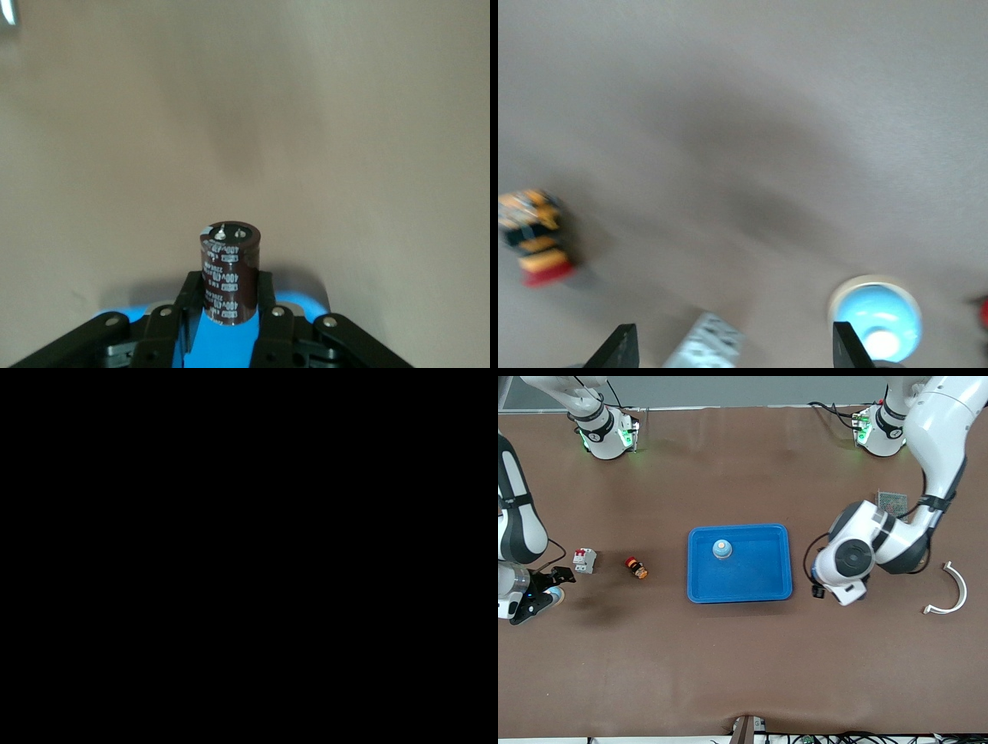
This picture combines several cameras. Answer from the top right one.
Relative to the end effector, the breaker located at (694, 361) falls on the left.
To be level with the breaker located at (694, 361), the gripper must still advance 3in.
